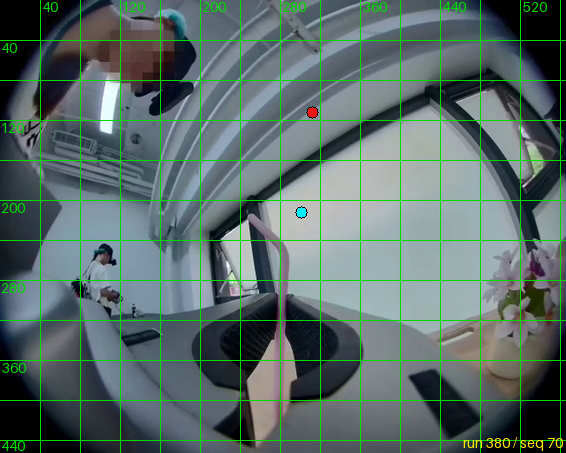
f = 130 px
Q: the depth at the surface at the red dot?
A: 57.5 cm.
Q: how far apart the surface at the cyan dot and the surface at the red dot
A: 61.9 cm.
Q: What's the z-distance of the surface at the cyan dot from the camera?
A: 91.7 cm.
